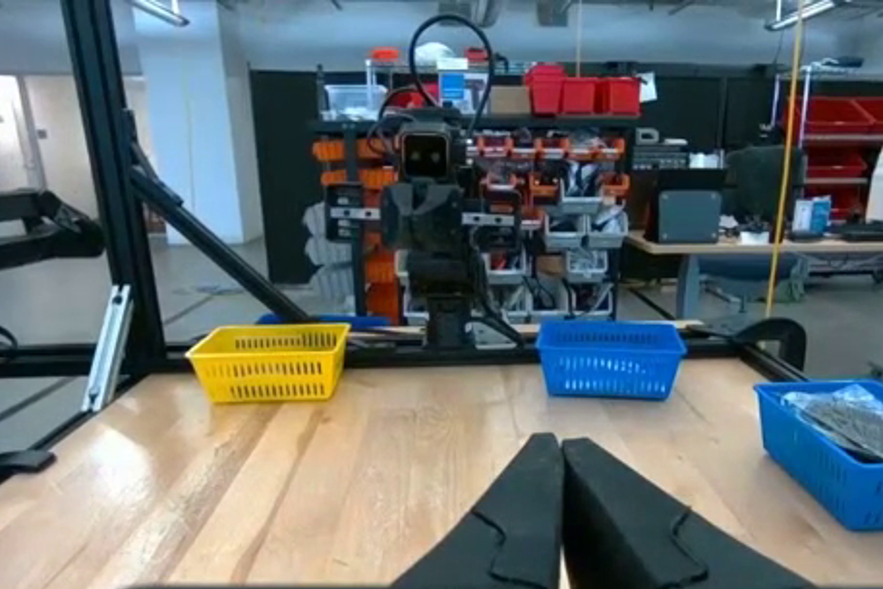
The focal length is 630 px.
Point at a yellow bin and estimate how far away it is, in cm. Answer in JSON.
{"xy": [261, 364], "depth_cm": 64.4}
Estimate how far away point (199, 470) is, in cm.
52.1
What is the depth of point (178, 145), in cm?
428.9
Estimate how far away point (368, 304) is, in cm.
271.5
